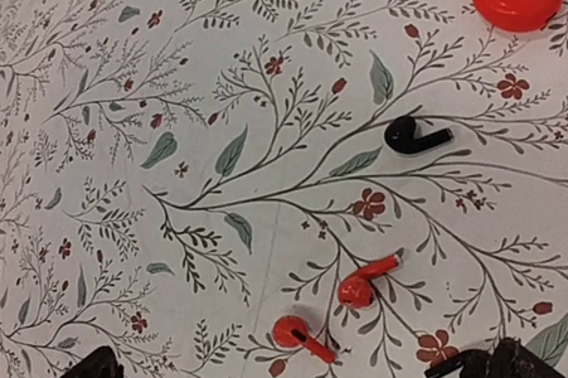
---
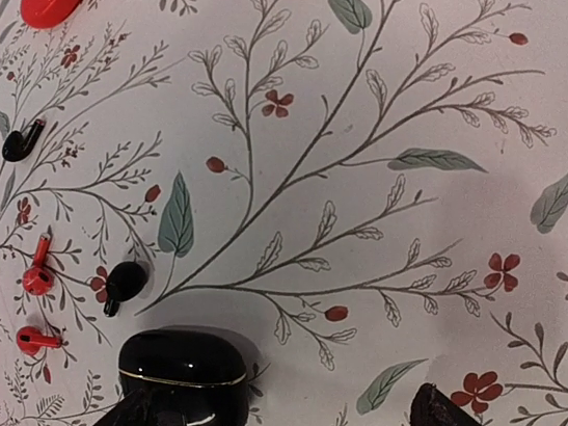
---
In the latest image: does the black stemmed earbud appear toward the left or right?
left
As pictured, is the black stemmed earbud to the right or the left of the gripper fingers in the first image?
right
